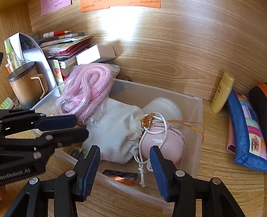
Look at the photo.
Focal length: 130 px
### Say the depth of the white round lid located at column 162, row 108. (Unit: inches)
7.1 inches.

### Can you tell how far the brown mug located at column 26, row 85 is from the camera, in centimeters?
23.0 centimeters.

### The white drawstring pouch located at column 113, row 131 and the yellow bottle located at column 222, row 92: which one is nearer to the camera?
The white drawstring pouch.

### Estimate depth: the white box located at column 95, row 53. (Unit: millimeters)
254 millimeters.

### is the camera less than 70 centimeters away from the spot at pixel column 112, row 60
Yes.

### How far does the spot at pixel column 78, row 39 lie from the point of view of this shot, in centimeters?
25.4 centimeters.

